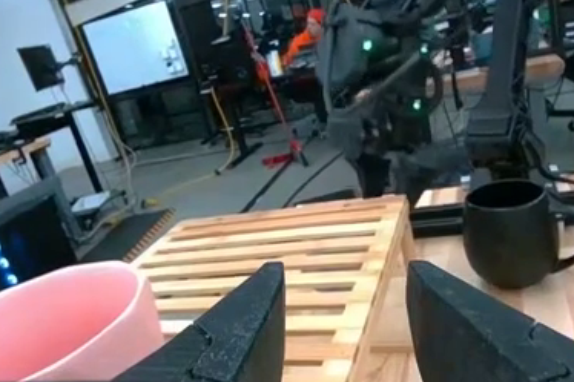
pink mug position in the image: (36, 332)
